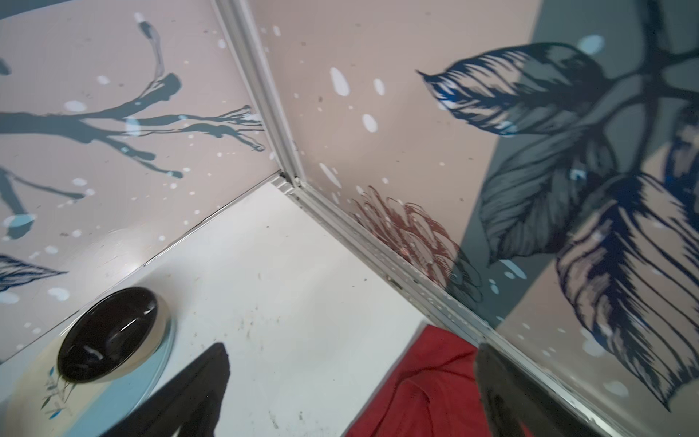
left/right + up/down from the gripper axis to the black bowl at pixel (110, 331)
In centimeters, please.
34.6 cm to the left / 20.7 cm down

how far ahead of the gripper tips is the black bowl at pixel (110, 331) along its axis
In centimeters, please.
17.9 cm

